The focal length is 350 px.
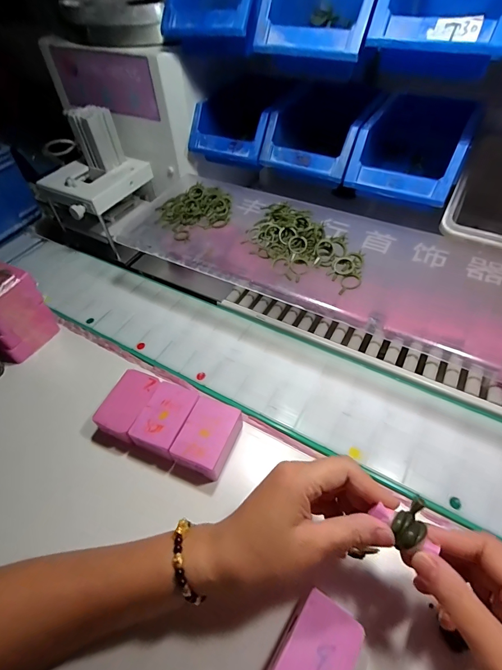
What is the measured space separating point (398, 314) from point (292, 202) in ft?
0.644

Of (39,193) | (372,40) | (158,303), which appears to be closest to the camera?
(372,40)

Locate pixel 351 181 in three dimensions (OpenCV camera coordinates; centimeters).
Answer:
(12.7, -19.4, 43.8)

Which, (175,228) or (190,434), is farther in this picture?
(175,228)

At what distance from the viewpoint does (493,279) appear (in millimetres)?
359

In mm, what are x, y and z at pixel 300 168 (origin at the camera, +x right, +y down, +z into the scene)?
(67, -223, 465)

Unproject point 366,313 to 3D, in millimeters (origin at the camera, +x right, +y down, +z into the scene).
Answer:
(149, -27, 448)

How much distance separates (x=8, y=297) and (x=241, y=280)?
0.271m

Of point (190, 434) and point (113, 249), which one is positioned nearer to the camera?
point (190, 434)

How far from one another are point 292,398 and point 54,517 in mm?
420

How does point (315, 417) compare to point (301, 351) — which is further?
point (301, 351)

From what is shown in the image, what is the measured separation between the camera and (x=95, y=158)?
53.7 centimetres

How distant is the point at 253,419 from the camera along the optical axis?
379 mm

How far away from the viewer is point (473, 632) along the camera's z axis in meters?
0.191

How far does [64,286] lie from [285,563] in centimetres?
48.1

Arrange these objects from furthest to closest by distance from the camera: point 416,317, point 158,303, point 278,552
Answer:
point 158,303
point 416,317
point 278,552

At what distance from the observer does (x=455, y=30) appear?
30.5 centimetres

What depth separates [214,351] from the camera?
1.434 feet

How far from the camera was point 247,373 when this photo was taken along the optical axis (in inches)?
16.16

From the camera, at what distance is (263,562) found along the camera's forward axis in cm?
22.2

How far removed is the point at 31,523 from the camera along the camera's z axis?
0.513 meters

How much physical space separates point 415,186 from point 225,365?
1.017ft

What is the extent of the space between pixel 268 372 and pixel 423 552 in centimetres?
22.9
